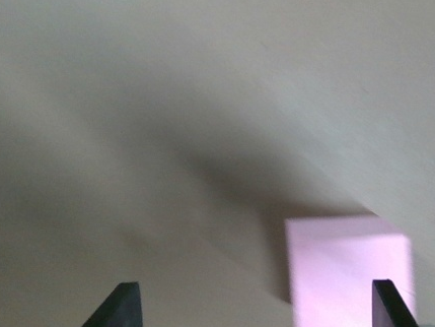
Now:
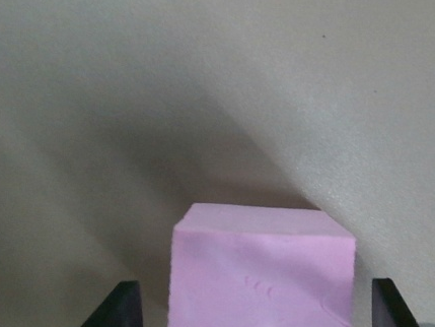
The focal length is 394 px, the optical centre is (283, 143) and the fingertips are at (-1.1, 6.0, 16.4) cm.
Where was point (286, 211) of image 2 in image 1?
[354, 220]
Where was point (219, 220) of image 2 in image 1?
[314, 231]
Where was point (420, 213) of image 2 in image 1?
out of view
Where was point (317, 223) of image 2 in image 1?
[378, 226]
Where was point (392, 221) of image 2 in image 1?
[431, 218]
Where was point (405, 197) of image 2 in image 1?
out of view
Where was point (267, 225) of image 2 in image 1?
[345, 231]
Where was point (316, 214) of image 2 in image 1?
[375, 219]
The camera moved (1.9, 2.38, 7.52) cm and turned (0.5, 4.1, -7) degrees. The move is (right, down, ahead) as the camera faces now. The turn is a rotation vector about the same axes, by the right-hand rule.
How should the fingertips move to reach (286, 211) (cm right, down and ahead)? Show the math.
Same point in image 1: (354, 220)
Lens distortion: small
With the camera's turn undone = (354, 220) rotated by (-0.5, -4.1, 7) degrees = (315, 229)
Disparity in x = 315 - 286 = 29 px
Pixels from centre = 315 - 283 = 32 px
Depth = (focal length * move right - pixels from centre * move ahead) / disparity = (394 * 1.9 - 32 * 7.52) / 29 = (748.6 - 240.64) / 29 = 507.96 / 29 = 17.5 cm
Right of the camera = (x - centre x) * depth / focal length = (286 - 283) * 17.5 / 394 = 0.1 cm
Down from the camera = (y - centre y) * depth / focal length = (211 - 143) * 17.5 / 394 = 3.0 cm
From the fingertips = (right, down, depth) - fingertips = (0.1, 3.0, 17.5) - (-1.1, 6.0, 16.4) = (1.2, -3.0, 1.1) cm
Between the fingers? no
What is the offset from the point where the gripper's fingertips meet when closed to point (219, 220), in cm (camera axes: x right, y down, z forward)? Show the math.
Same point in image 1: (314, 231)
Lens distortion: small
With the camera's turn undone = (314, 231) rotated by (-0.5, -4.1, 7) degrees = (275, 236)
Disparity in x = 275 - 219 = 56 px
Pixels from centre = 275 - 283 = -8 px
Depth = (focal length * move right - pixels from centre * move ahead) / disparity = (394 * 1.9 - (-8) * 7.52) / 56 = (748.6 - (-60.16)) / 56 = 808.76 / 56 = 14.4 cm
Right of the camera = (x - centre x) * depth / focal length = (219 - 283) * 14.4 / 394 = -2.3 cm
Down from the camera = (y - centre y) * depth / focal length = (220 - 143) * 14.4 / 394 = 2.8 cm
From the fingertips = (right, down, depth) - fingertips = (-2.3, 2.8, 14.4) - (-1.1, 6.0, 16.4) = (-1.2, -3.2, -2.0) cm
Between the fingers? no
